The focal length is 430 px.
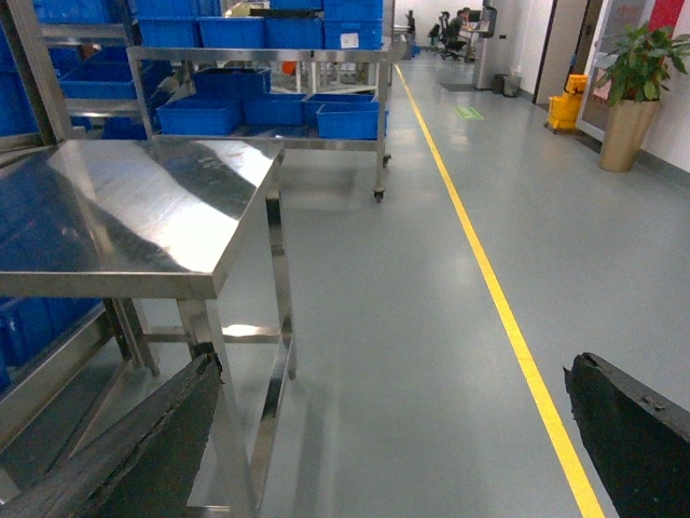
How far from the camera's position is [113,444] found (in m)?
0.070

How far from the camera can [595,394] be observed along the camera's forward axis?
9.0cm

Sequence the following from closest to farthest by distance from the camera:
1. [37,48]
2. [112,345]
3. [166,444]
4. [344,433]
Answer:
1. [166,444]
2. [37,48]
3. [344,433]
4. [112,345]

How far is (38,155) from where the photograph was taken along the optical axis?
0.953 metres

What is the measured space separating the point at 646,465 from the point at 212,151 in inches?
40.53

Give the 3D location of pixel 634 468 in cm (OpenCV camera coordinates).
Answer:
(5.3, 3.8, 8.1)

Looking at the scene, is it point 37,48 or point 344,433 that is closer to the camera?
point 37,48

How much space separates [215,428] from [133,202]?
401 mm

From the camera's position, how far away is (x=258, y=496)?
3.032 feet

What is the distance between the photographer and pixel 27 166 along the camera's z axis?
0.886 metres

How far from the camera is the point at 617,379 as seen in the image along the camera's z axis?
91 millimetres

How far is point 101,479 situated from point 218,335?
56.4cm

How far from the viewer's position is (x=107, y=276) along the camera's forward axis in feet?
1.736

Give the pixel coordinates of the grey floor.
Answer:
(452, 323)

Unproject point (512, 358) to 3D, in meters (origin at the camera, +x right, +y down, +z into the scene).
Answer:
(0.572, 0.324, 1.537)

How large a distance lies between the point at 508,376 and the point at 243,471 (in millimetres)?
998

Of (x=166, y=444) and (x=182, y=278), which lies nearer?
(x=166, y=444)

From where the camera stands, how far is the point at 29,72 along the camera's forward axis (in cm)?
96.4
